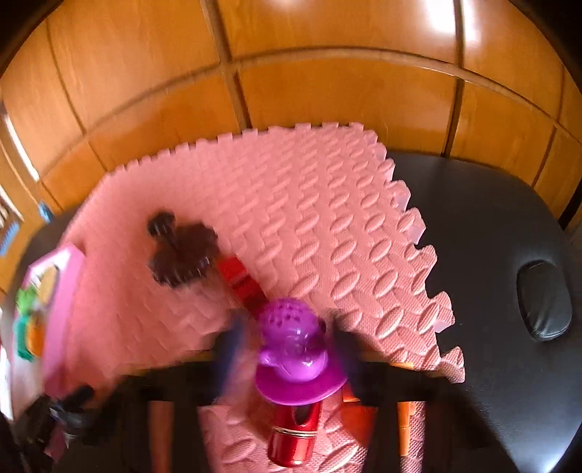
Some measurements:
Seen from the camera, of the spot at 304,313 and the spot at 339,288 the further one is the spot at 339,288.
The spot at 150,200 appears at a camera distance of 276mm.
The z-distance from the camera to the spot at 390,247 is 180mm.
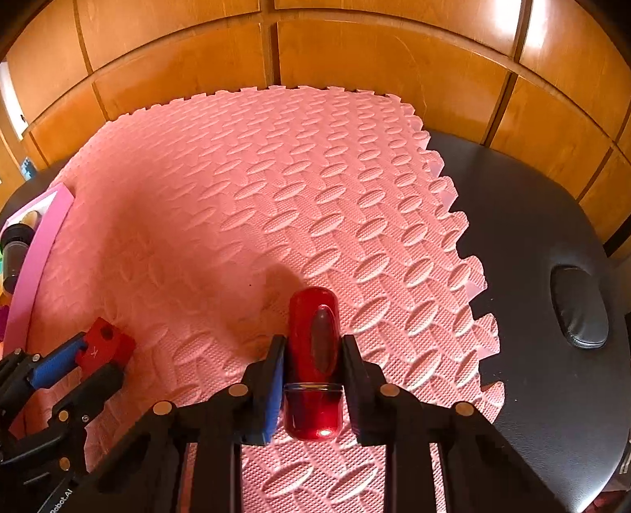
Seen from the camera, of the spot at 519,338 and the spot at 188,200 the further one is the spot at 188,200.
The spot at 265,319 appears at a camera distance of 137mm.
The z-distance from the camera to the spot at 368,134 is 250mm.
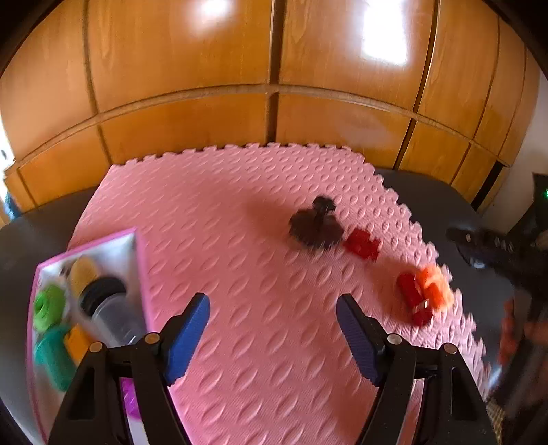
Seen from the camera, of the spot at 214,135 and the spot at 244,412 the further one is the spot at 214,135.
The spot at 363,398 appears at a camera distance of 143mm.
The z-distance from the camera to the spot at 222,279 is 220mm.
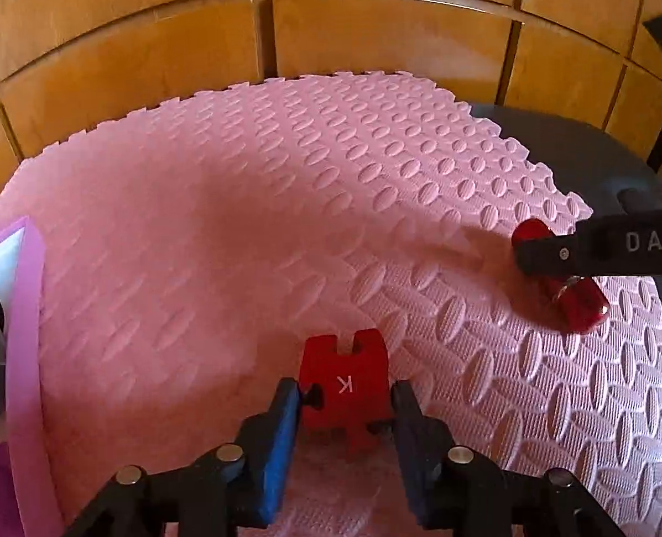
Seen from the camera, of the spot at 339,142 and the spot at 332,289 the further one is the spot at 339,142.
The spot at 311,509 appears at a camera distance of 98mm.
The z-distance from the camera to the spot at 172,459 is 107mm.
